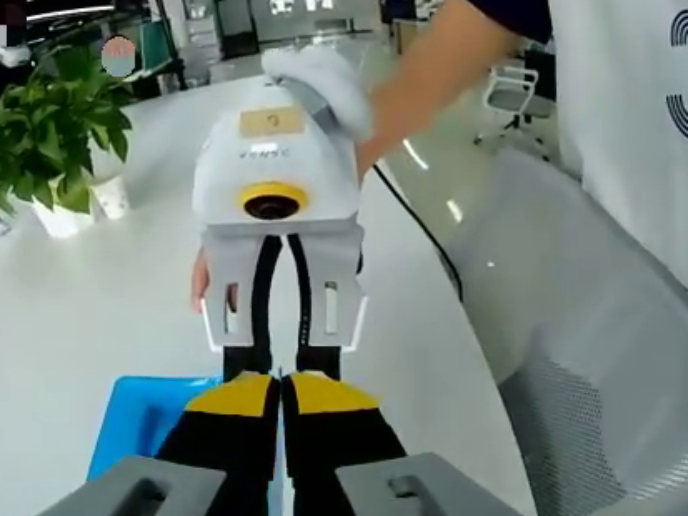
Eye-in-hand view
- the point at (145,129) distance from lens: 102.0 cm
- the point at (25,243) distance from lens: 50.6 cm
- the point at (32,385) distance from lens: 27.6 cm
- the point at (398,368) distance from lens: 32.8 cm
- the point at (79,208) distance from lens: 44.8 cm
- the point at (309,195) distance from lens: 13.7 cm
